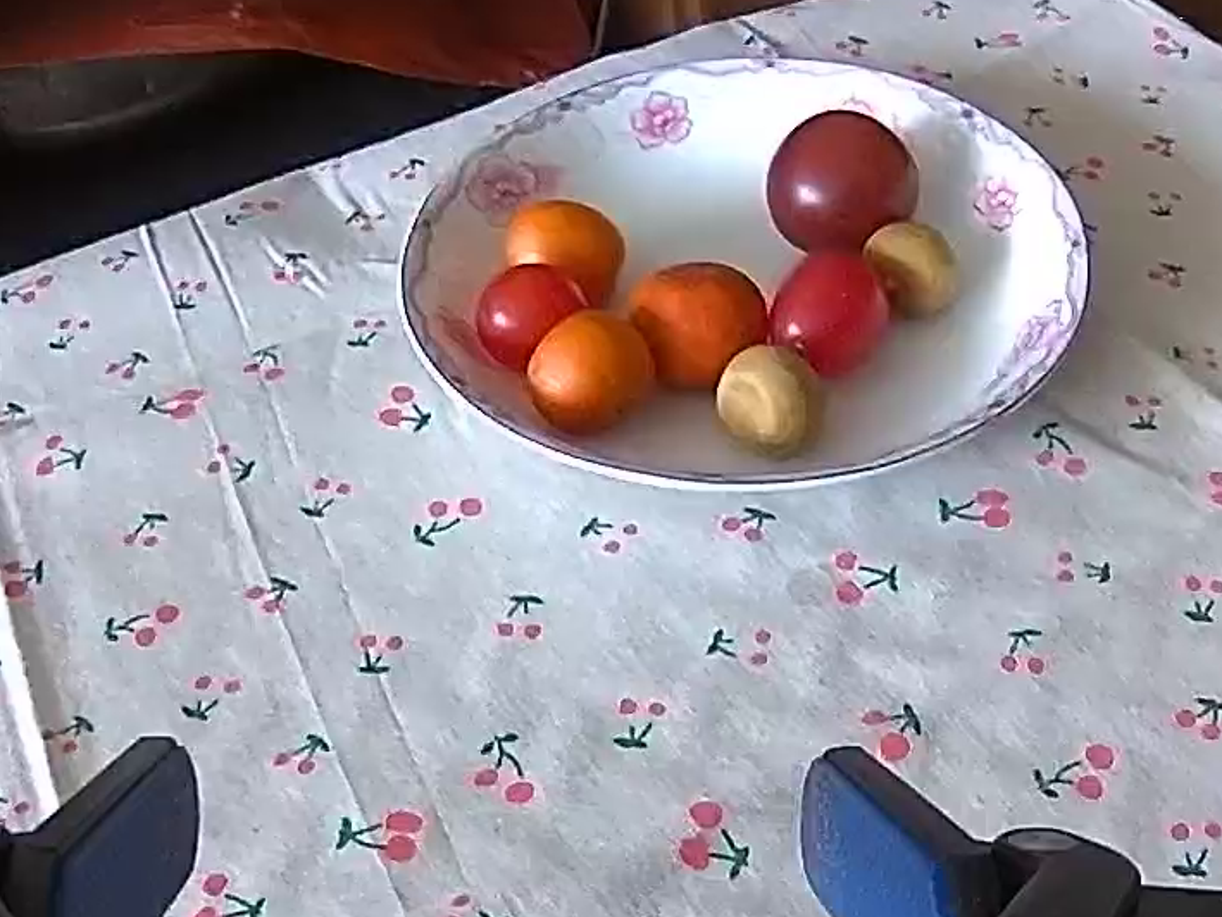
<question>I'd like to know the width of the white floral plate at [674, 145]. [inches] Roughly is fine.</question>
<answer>Around 7 inches across.</answer>
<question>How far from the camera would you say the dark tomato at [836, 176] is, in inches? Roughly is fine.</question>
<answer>Close to 12 inches.</answer>
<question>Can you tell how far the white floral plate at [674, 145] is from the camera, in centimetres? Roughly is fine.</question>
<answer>I'd say 38 centimetres.</answer>
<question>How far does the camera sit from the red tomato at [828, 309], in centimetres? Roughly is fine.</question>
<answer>The red tomato at [828, 309] sits about 30 centimetres away.</answer>
